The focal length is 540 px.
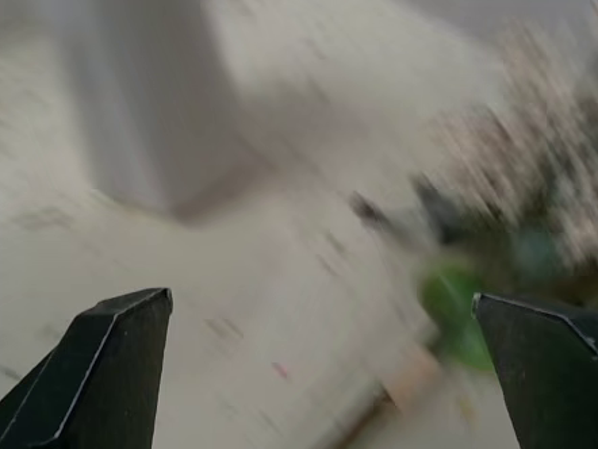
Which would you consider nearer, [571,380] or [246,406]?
[571,380]

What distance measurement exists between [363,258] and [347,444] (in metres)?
0.09

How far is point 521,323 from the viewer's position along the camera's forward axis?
0.293 ft

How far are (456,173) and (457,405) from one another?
9.6 centimetres

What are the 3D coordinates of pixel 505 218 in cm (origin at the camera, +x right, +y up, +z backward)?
(8.0, 0.2, -21.1)

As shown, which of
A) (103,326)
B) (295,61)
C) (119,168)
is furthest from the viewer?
(295,61)

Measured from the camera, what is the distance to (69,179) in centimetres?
26.6

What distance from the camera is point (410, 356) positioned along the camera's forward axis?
9.17 inches

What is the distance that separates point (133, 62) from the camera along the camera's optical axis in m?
0.18

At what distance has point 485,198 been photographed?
0.21 metres

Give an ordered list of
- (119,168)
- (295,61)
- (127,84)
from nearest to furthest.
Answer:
(127,84) < (119,168) < (295,61)

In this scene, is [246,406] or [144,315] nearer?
[144,315]

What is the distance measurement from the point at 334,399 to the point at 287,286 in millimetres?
55

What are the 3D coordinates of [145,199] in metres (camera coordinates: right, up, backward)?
(-0.069, 0.011, -0.241)

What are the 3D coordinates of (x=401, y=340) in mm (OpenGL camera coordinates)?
(45, -51, -237)

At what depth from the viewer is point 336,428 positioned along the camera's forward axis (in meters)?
0.21

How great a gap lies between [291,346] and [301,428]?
1.36 inches

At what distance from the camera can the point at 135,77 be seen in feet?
0.62

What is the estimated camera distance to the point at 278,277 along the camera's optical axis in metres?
0.25

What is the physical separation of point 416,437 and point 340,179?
5.13 inches

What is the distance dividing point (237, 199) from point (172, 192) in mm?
43

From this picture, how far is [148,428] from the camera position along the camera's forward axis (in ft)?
0.28
